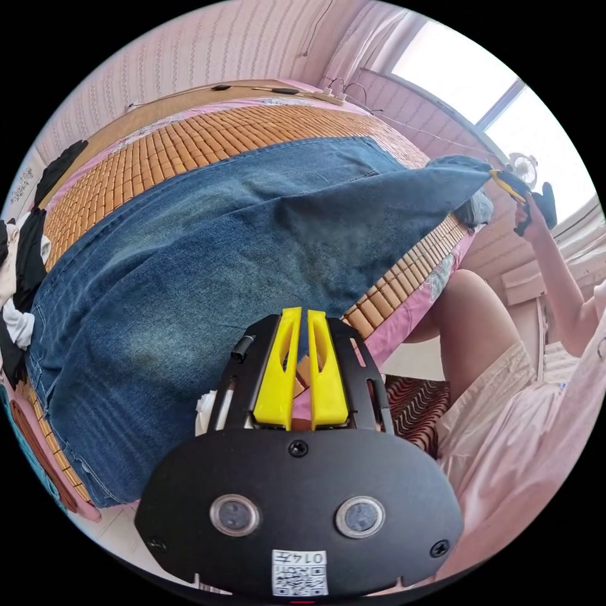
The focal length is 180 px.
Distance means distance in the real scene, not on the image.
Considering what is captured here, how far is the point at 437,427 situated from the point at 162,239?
0.570 metres

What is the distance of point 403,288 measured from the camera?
0.283 m

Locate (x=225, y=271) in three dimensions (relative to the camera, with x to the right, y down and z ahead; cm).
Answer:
(-10.1, -4.7, 20.4)

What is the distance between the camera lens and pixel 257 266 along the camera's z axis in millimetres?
227

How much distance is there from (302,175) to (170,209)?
0.857 feet

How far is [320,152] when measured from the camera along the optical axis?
0.355 m

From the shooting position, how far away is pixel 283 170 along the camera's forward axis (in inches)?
11.92

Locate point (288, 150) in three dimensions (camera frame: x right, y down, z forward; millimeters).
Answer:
(-45, -386, 329)

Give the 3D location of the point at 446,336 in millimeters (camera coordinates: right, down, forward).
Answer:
(347, 69, 360)

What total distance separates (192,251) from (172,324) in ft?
0.320

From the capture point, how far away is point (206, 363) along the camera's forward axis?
0.172 m

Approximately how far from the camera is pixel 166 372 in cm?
15.3

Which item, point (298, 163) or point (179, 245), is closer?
point (179, 245)

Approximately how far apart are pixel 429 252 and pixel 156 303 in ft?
1.680

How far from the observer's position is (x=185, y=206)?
0.733 feet

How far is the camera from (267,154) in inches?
12.08

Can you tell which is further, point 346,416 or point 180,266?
point 180,266

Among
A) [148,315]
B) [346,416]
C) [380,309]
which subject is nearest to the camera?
[346,416]

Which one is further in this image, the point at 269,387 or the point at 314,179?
the point at 314,179

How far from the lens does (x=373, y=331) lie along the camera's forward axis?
0.818 ft

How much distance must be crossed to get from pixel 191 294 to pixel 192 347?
0.208 feet

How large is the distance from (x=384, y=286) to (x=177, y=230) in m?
0.336

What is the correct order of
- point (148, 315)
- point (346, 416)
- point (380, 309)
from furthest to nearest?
1. point (380, 309)
2. point (148, 315)
3. point (346, 416)
